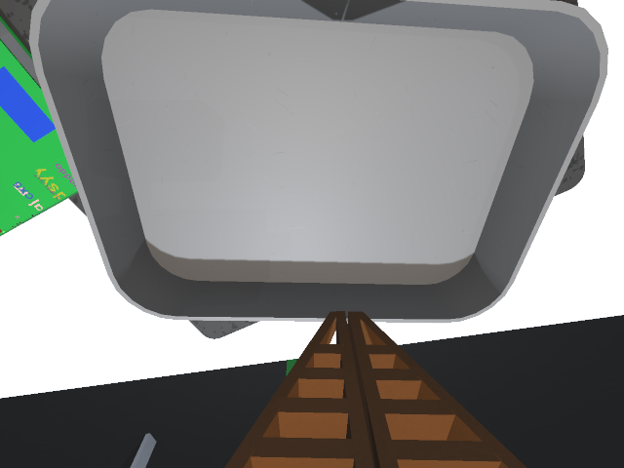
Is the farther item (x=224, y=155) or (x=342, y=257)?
(x=342, y=257)

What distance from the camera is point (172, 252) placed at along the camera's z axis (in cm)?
25.1

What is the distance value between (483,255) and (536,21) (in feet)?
0.566

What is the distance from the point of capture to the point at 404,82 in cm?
19.4

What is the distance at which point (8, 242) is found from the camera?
24.6 centimetres

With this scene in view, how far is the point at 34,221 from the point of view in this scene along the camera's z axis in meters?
0.237

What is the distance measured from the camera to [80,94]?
6.62 inches

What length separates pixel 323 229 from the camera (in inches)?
9.66

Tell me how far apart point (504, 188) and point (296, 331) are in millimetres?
245

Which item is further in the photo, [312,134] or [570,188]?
[570,188]

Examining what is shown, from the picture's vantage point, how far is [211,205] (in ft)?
0.759

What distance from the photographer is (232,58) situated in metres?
0.184

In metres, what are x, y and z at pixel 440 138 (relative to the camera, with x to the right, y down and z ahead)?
(0.101, -0.075, 0.213)

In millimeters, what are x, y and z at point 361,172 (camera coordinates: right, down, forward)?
(41, -51, 223)

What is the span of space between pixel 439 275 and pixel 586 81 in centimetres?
17.7

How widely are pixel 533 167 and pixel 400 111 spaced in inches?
4.14
